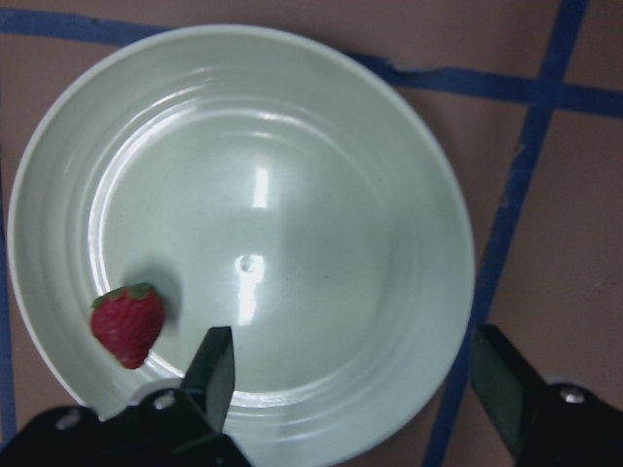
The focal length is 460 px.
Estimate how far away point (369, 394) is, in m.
0.210
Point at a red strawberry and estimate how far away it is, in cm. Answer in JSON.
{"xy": [128, 313], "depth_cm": 20.1}
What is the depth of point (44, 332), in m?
0.209
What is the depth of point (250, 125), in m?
0.188
